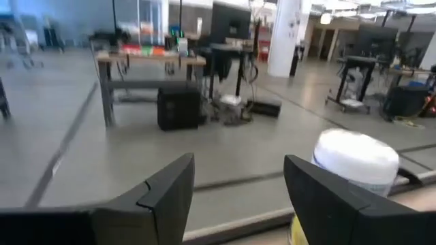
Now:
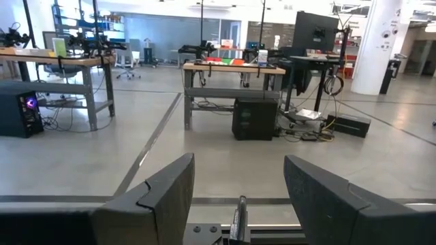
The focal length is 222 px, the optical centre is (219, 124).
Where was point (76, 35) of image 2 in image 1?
out of view
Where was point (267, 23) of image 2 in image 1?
[188, 6]
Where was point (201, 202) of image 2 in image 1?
hidden
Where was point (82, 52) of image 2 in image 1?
out of view
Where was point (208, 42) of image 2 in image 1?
[123, 30]
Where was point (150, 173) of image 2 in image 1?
[67, 180]
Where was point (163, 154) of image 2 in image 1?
[81, 156]
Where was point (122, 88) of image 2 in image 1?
[18, 80]
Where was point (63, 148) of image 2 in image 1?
out of view
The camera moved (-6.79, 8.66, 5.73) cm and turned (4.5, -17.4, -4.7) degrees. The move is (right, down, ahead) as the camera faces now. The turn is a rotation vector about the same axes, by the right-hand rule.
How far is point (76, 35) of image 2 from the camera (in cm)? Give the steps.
Same point in image 1: out of view, so can't triangulate
Depth ≈ 265.9 cm
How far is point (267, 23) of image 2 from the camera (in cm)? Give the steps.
Same point in image 1: (188, 6)
Lens distortion: small
With the camera's turn undone = (188, 6) rotated by (-4.5, 17.4, 4.7) degrees = (265, 27)
Disparity in y = 27 - 23 = 4 px, too small to triangulate
Depth ≈ 433.9 cm
